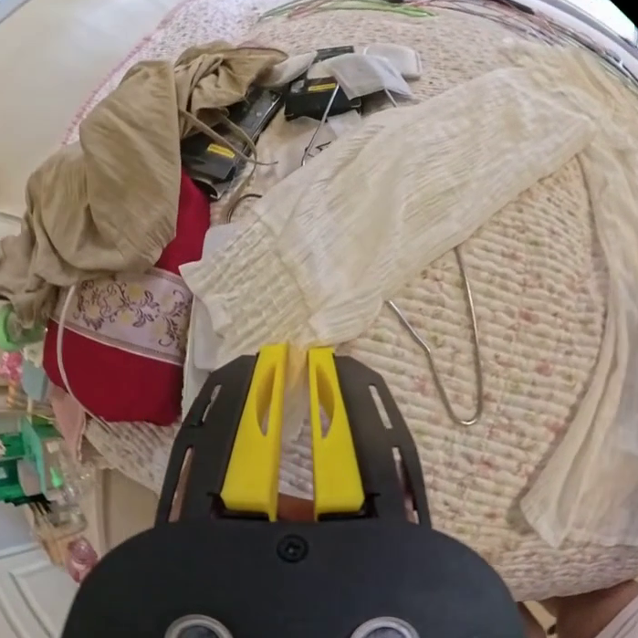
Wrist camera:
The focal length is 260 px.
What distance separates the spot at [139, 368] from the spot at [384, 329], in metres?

0.189 metres.

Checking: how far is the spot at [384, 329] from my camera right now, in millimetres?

175 millimetres.

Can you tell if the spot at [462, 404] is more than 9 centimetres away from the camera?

Yes.

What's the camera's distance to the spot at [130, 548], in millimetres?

34 millimetres.

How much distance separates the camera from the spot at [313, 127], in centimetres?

22.4 centimetres.

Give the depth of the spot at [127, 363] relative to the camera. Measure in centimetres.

16.6 centimetres.

